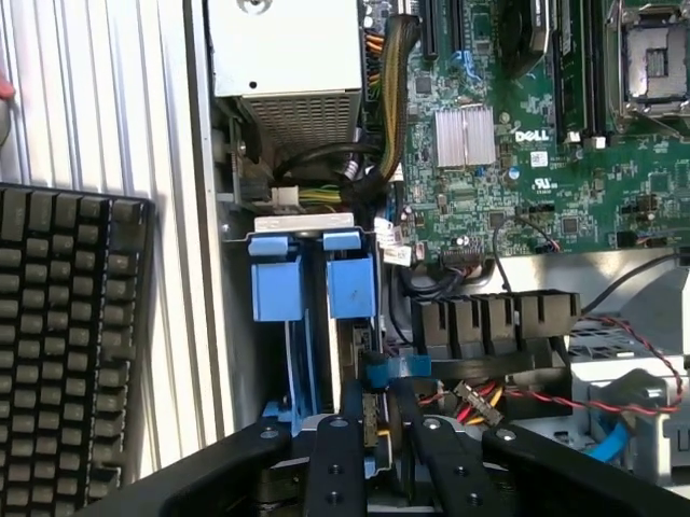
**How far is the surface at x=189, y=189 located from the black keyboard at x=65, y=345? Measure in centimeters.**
Estimated: 15.2 cm.

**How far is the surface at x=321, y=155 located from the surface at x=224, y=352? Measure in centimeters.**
Estimated: 12.6 cm.

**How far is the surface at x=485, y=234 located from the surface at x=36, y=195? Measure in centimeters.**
Estimated: 34.1 cm.

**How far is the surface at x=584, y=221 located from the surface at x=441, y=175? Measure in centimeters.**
Estimated: 12.1 cm.

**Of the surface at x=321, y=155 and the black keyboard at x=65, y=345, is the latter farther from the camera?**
Yep

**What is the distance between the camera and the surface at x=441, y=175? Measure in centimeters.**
32.9 cm, roughly.

